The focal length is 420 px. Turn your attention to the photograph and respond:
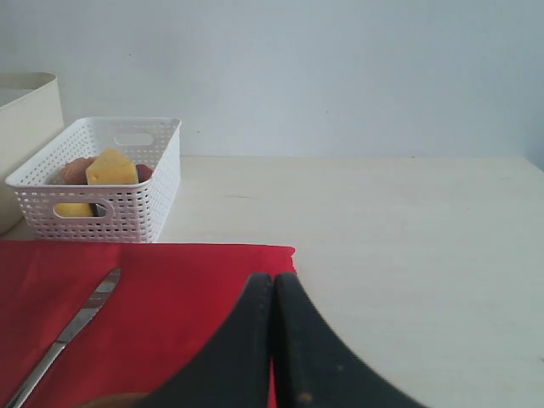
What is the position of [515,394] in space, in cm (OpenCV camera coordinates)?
(18.8, 15.9, 32.3)

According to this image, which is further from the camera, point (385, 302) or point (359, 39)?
point (359, 39)

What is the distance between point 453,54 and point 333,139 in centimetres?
21.3

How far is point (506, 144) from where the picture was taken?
2.277 feet

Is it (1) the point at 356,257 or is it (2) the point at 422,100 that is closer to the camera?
(1) the point at 356,257

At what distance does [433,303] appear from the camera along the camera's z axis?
408 millimetres

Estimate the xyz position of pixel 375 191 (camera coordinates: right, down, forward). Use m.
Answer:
(0.151, 0.006, 0.605)

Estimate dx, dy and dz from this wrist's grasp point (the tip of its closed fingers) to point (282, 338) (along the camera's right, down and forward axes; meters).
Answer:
(0.001, -0.002, -0.031)

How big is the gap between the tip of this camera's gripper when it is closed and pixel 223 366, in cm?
4.9

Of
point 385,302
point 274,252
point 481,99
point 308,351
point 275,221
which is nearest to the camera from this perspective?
point 308,351

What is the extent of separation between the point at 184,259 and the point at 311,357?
1.232 ft

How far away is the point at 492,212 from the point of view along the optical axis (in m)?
0.556

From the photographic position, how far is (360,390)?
0.212 ft

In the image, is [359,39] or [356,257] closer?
[356,257]

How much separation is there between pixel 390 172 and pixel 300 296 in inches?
23.27

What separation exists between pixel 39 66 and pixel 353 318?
0.580m

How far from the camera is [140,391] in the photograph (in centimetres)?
31.0

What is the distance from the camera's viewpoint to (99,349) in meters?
0.345

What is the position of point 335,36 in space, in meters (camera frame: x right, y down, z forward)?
(0.094, -0.217, 0.608)

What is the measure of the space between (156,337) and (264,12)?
1.476 feet

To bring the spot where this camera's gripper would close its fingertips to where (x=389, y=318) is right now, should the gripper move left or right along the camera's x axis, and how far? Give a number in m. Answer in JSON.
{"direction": "right", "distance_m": 0.109}

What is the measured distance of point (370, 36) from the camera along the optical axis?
1.990 ft

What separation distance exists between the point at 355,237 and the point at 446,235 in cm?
11.0

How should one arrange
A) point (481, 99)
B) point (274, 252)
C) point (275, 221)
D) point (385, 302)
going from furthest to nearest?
1. point (481, 99)
2. point (275, 221)
3. point (274, 252)
4. point (385, 302)

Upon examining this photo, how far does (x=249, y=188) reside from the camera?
61.1 cm

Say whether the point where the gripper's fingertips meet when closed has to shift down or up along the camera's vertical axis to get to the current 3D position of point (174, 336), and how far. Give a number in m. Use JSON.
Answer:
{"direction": "down", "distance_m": 0.092}

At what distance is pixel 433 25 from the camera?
597 millimetres
